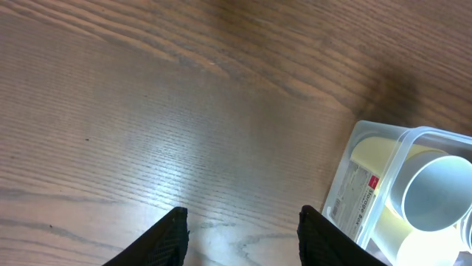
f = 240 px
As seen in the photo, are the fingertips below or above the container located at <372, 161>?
Below.
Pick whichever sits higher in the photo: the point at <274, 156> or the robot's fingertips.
The point at <274, 156>.
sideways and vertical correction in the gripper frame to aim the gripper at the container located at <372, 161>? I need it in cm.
Right by 14 centimetres, down by 6 centimetres.
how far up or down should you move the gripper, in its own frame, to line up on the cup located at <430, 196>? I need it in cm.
Down by 9 centimetres.
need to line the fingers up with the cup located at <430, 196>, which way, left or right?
Right.
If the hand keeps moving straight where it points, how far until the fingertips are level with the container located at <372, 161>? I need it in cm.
~14 centimetres.
